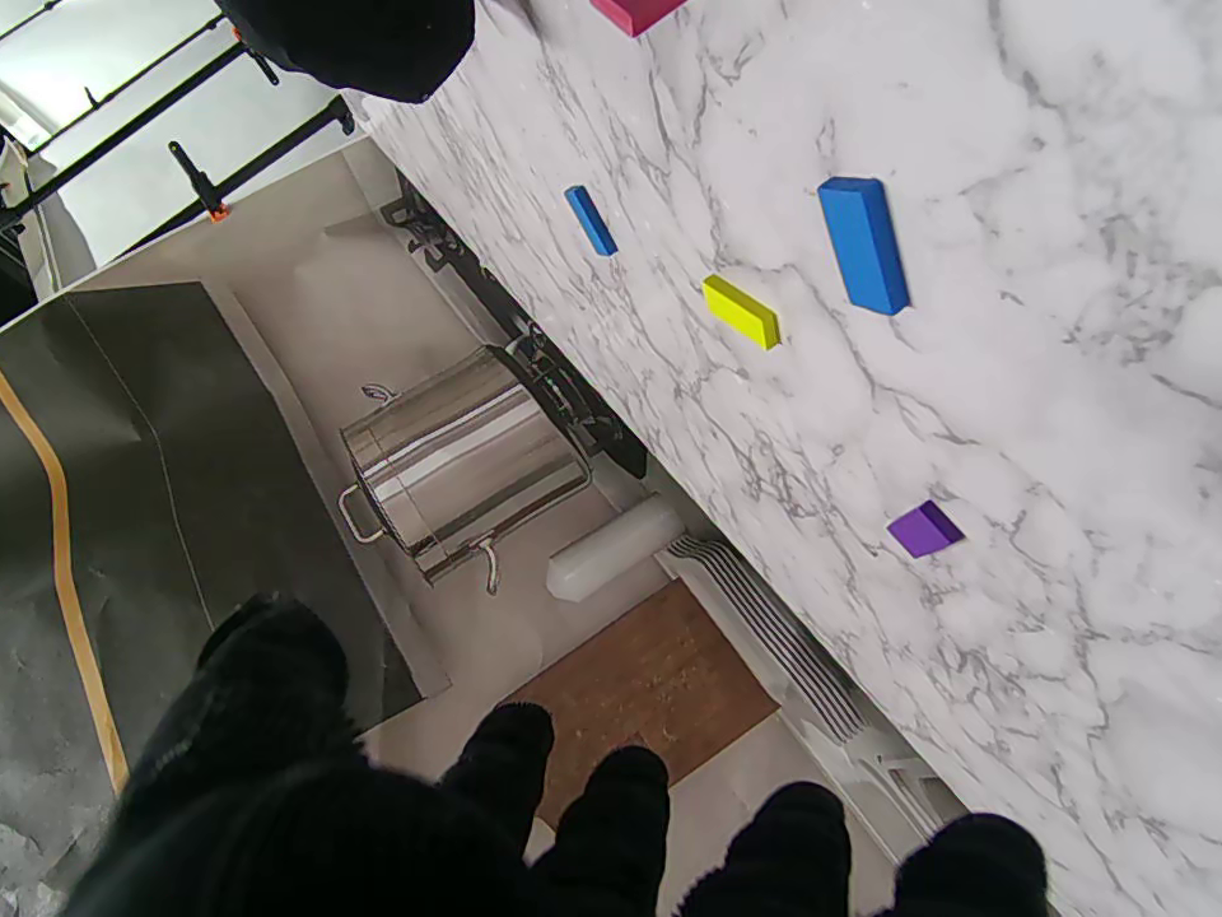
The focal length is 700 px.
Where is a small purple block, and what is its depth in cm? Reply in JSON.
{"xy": [926, 533], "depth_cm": 30.5}
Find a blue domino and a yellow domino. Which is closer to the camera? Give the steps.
Blue domino: at (852, 195), depth ≈ 20.1 cm
Yellow domino: at (738, 310), depth ≈ 31.8 cm
Compare the depths: 20.1 < 31.8
Closer to the camera: blue domino
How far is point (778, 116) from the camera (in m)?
0.217
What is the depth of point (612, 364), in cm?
65.1
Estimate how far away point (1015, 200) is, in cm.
16.3
